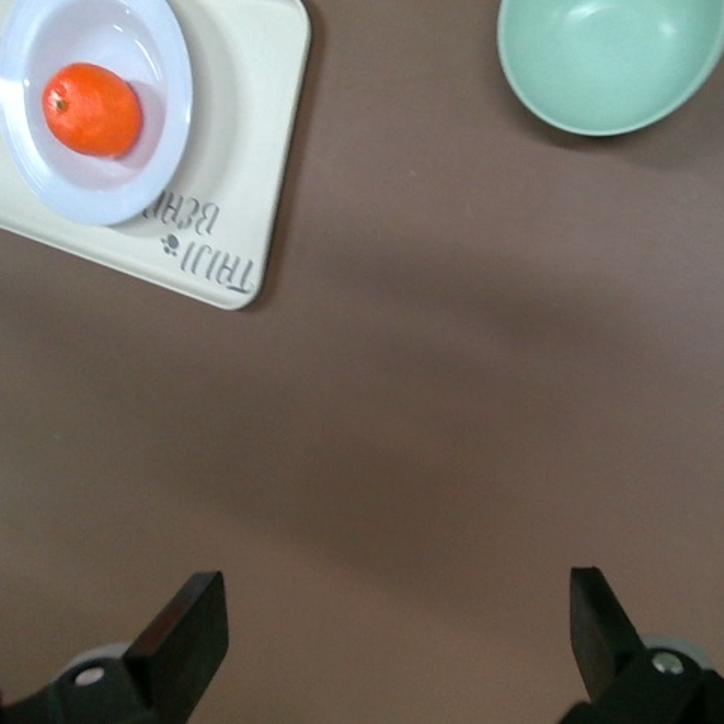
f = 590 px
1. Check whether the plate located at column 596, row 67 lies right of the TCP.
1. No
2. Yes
2
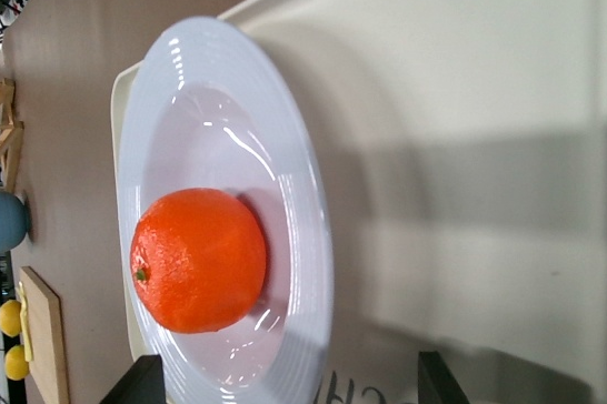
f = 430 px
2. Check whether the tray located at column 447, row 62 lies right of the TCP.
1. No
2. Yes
2
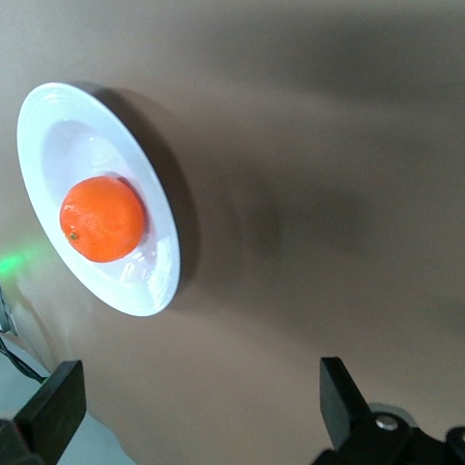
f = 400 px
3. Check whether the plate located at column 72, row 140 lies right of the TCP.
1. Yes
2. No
2
